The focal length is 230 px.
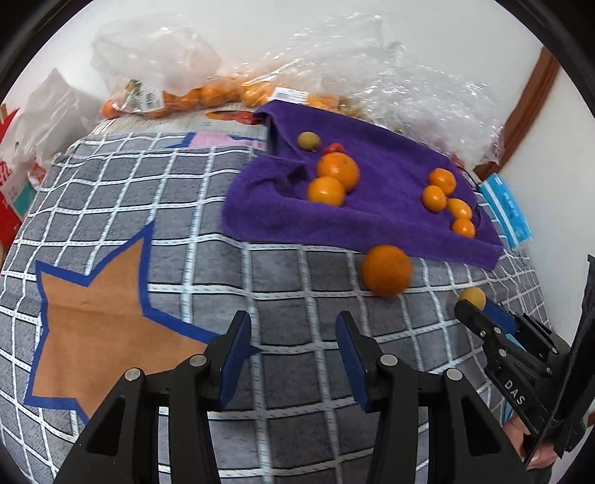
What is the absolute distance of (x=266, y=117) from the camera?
10.40 inches

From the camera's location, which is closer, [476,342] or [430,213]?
[476,342]

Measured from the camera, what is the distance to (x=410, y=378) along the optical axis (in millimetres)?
64

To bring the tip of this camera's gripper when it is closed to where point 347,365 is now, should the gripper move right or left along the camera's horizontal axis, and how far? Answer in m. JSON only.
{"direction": "right", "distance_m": 0.023}

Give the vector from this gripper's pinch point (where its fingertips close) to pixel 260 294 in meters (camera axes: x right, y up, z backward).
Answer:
(-0.022, 0.011, -0.018)

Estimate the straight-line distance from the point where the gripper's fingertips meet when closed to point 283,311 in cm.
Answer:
1.6

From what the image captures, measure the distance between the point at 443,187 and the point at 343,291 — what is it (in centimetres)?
23.7

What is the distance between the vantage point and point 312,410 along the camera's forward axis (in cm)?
11.1

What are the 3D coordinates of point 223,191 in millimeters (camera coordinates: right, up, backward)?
(-60, 56, -180)

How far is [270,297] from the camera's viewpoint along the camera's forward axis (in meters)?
0.149

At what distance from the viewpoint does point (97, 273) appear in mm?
118

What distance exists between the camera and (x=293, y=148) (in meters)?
0.225

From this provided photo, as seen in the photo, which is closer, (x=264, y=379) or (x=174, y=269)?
(x=264, y=379)

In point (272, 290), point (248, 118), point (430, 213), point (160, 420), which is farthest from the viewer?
point (248, 118)

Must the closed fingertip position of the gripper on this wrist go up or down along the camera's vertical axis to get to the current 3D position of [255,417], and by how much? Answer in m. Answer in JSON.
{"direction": "down", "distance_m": 0.051}

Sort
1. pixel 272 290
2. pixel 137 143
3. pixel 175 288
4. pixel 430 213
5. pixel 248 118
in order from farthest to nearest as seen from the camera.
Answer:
pixel 248 118
pixel 430 213
pixel 137 143
pixel 272 290
pixel 175 288

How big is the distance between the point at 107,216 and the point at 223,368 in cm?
17.3

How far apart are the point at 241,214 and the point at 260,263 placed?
1.46 inches

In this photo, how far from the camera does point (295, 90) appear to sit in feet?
0.927

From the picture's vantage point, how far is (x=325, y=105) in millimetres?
296

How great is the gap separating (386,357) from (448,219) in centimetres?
26.5

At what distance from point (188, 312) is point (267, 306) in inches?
1.99

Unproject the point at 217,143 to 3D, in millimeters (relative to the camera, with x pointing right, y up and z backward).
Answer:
(-86, 130, -225)

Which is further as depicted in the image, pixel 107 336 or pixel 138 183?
pixel 138 183

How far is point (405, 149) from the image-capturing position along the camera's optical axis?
306 mm

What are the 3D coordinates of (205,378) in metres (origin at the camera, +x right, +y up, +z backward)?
(-0.031, -0.042, -0.069)

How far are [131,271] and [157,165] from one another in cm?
12.4
